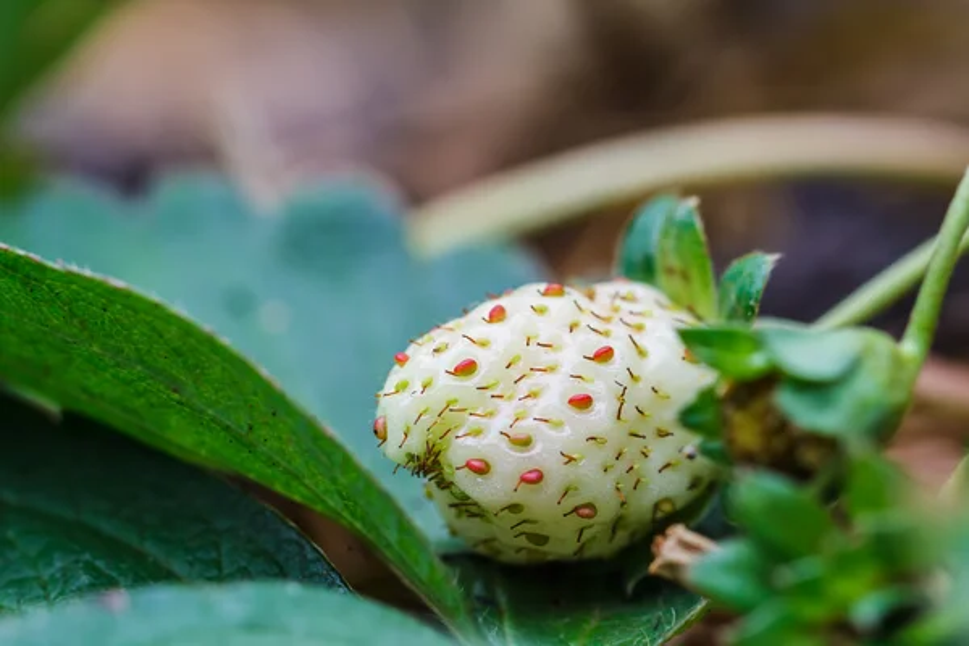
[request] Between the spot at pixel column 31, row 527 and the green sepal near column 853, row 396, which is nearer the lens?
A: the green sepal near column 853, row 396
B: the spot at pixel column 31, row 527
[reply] A
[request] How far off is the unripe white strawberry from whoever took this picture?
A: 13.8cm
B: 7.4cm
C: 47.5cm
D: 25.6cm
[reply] A
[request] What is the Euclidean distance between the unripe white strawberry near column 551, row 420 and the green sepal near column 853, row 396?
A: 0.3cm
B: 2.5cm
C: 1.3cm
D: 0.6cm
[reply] B
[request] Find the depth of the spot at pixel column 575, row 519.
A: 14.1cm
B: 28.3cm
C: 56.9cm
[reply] A
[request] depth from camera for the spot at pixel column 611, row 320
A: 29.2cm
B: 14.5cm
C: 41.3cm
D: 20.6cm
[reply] B
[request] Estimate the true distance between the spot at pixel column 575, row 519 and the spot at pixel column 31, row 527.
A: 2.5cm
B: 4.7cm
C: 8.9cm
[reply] B
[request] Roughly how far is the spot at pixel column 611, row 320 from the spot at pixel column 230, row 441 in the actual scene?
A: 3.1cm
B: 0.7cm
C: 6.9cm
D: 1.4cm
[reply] A
